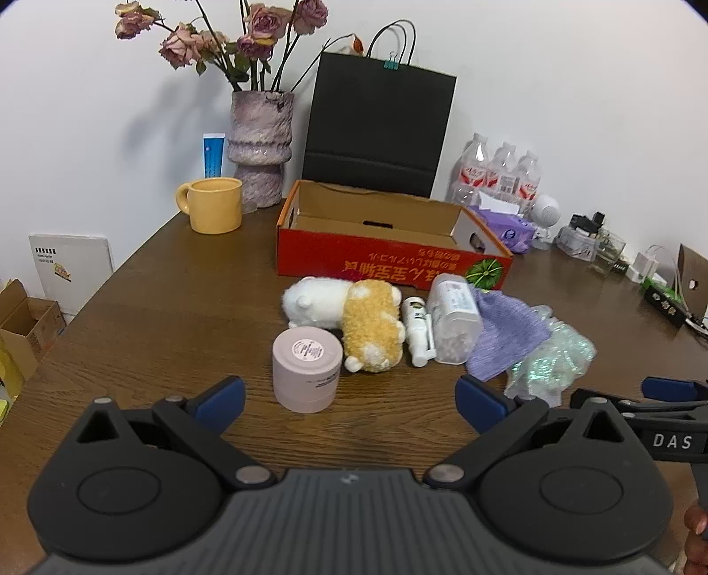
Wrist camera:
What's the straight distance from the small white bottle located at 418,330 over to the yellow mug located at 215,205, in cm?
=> 37.3
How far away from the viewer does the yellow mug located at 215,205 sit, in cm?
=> 48.7
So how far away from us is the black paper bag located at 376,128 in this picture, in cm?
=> 55.1
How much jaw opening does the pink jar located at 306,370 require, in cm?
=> 5.2
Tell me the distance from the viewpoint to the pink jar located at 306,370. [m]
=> 0.237
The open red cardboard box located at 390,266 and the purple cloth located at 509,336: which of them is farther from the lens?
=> open red cardboard box
